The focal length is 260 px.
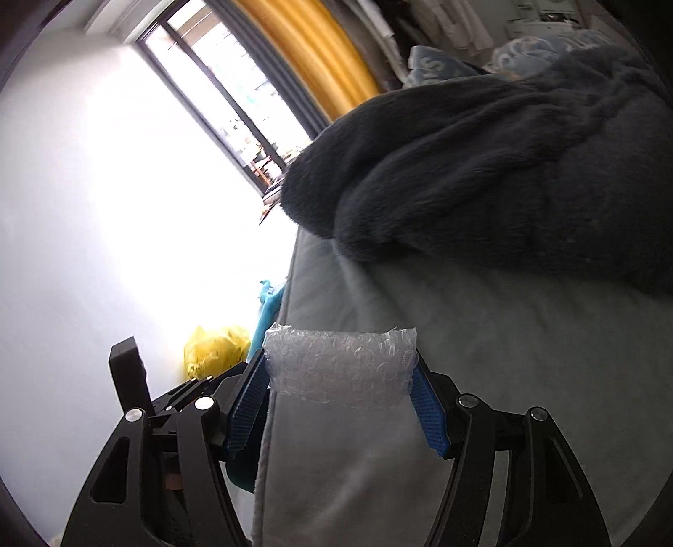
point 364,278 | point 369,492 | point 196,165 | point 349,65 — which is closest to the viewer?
point 369,492

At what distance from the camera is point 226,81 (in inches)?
60.51

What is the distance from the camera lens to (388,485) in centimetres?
13.4

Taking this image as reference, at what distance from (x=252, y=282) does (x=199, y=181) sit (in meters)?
0.867

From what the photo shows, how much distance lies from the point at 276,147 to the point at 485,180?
230.6cm

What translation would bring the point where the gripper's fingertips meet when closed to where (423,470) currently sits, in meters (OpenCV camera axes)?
(0.056, 0.087, 0.002)

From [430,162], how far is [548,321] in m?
0.159

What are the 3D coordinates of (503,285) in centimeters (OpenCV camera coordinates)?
(14.8, 0.2, 19.6)

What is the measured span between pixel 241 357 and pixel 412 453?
40.02 inches

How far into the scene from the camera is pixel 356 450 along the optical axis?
0.541 ft

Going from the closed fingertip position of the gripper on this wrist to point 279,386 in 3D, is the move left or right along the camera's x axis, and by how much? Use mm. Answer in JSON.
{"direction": "left", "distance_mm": 29}

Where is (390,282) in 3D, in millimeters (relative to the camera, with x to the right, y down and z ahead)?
(56, -1, 268)

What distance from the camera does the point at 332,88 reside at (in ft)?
4.546

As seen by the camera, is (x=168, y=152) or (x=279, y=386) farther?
(x=168, y=152)

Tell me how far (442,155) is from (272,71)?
70.60 inches

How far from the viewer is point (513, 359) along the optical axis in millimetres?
153

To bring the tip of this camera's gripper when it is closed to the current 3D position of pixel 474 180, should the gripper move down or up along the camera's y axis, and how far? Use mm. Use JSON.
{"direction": "up", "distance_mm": 109}

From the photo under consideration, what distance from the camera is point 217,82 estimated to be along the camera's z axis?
4.905ft

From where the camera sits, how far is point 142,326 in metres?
0.882

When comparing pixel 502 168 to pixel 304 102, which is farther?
pixel 304 102

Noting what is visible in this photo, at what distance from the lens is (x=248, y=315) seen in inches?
49.05

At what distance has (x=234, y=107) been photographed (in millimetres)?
1683

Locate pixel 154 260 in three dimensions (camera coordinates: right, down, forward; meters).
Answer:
(-0.910, -0.113, 1.048)

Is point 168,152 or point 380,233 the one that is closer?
point 380,233

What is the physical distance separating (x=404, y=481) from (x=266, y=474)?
0.450 feet

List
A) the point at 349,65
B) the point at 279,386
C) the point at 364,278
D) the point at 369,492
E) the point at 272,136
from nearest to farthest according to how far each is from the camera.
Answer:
the point at 279,386, the point at 369,492, the point at 364,278, the point at 349,65, the point at 272,136

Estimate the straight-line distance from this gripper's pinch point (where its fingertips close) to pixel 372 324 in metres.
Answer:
0.114
